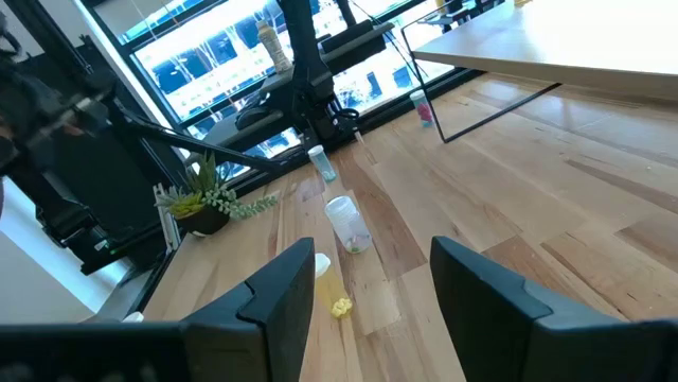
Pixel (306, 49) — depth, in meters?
0.633 meters
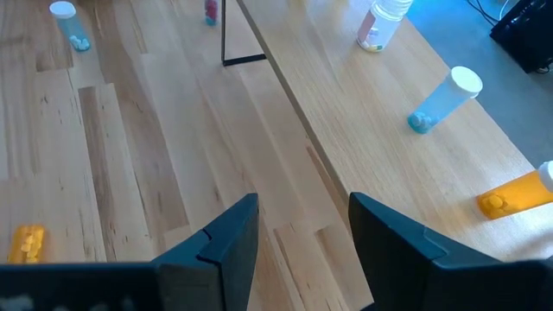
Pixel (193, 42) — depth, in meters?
0.452 meters
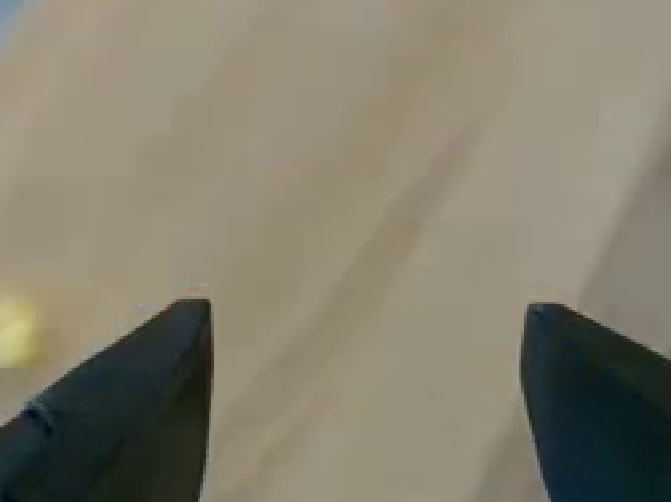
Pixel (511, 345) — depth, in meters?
0.256 meters
